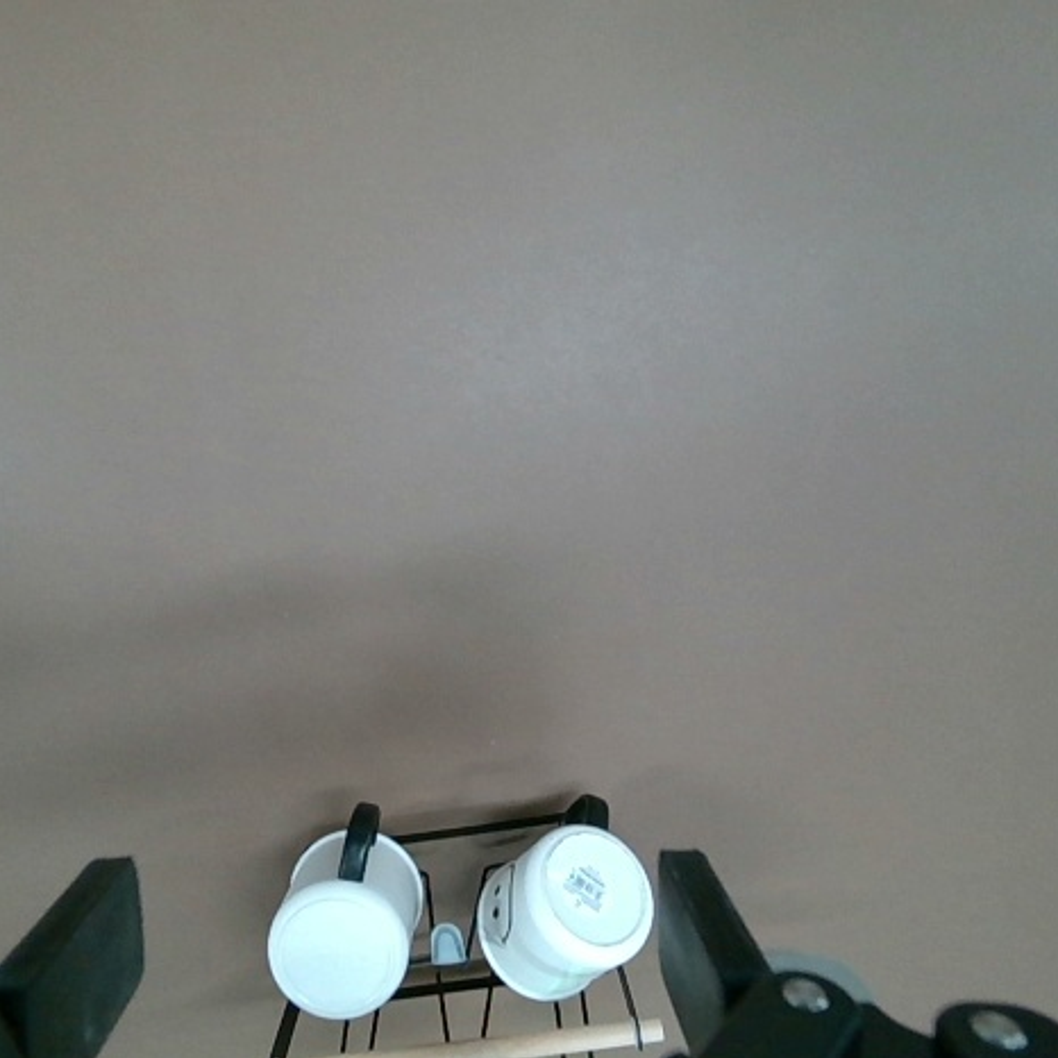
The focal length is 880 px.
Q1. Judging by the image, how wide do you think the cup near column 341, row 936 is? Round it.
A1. I'd estimate 8 centimetres.

